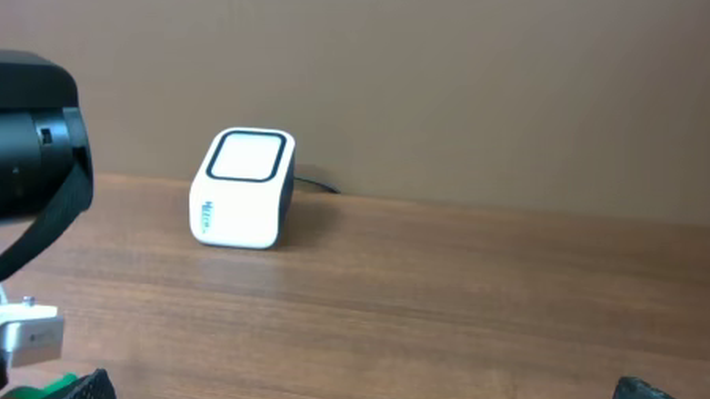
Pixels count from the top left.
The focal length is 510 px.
Check which of the surface at 373,256 and the surface at 191,384 is farther from the camera. Answer: the surface at 373,256
what is distance of the surface at 452,305 to the camera Answer: approximately 0.437 m
What's the distance between the surface at 598,325 and the surface at 609,388? Answer: approximately 0.073 m
How far from the surface at 543,13 is the surface at 191,384? Answer: approximately 0.479 m
What depth would a depth sensor at the camera report for the surface at 598,325? Answer: approximately 0.416 m
Which of the surface at 609,388 or the surface at 628,29 is the shorter distance from the camera? Answer: the surface at 609,388
